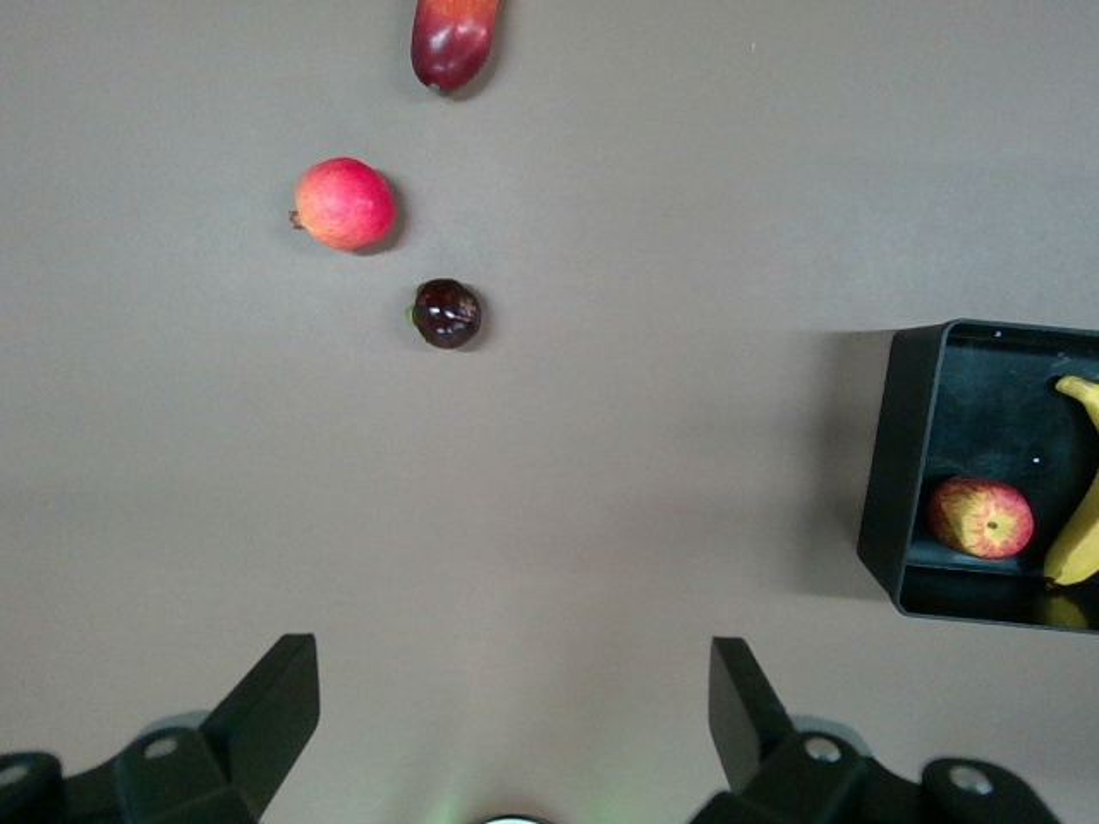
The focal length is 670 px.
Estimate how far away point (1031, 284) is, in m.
0.59
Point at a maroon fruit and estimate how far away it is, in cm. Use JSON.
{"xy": [447, 313], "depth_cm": 56.7}
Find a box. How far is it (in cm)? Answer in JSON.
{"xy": [895, 450], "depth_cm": 56.6}
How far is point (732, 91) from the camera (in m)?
0.58
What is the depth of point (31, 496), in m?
0.66
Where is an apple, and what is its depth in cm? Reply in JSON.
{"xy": [981, 517], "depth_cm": 56.6}
